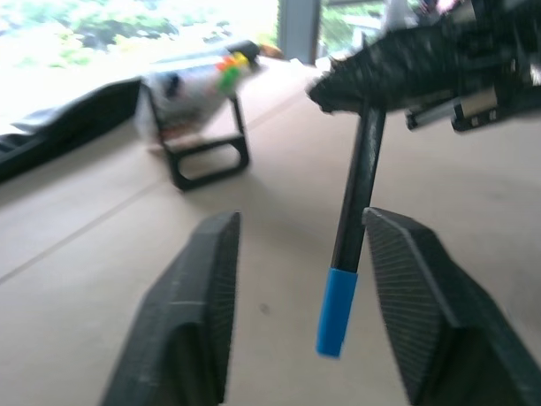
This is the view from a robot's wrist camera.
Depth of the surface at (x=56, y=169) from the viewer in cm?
32.6 cm

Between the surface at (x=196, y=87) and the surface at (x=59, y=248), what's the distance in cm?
15.3 cm

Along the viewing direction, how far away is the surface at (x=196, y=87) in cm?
27.0 cm

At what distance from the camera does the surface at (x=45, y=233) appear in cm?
24.9 cm

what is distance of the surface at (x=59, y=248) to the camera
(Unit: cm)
23.6 cm

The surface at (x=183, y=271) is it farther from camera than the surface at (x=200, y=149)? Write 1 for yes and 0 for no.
0

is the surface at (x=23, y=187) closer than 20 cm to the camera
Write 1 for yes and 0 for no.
0

